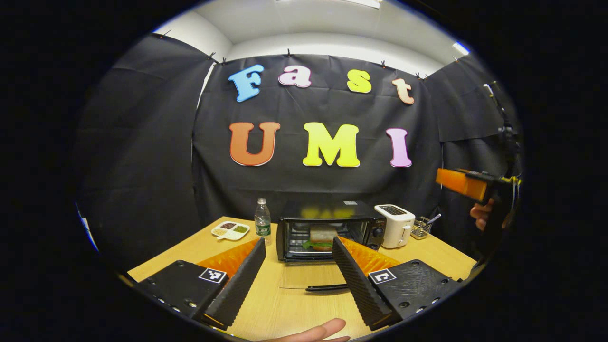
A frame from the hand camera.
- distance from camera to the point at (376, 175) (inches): 31.7
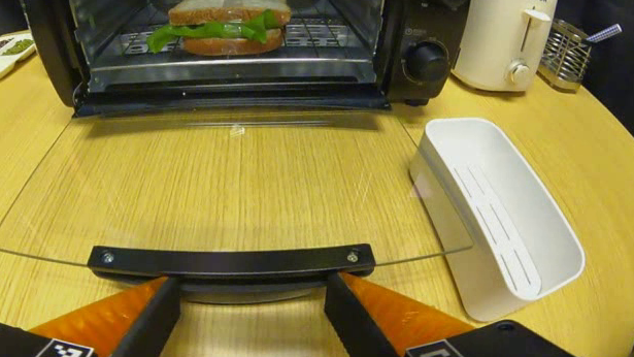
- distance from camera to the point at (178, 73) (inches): 9.7
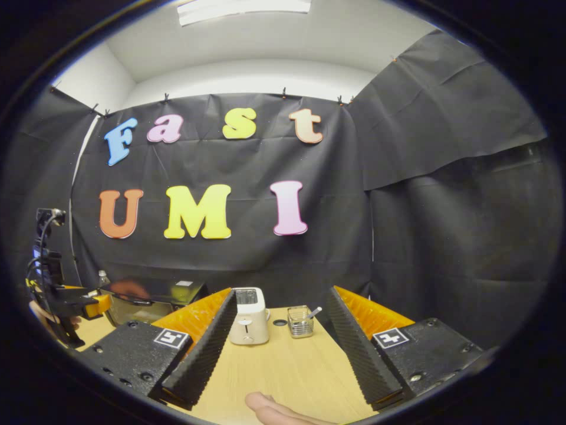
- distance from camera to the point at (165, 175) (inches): 35.1
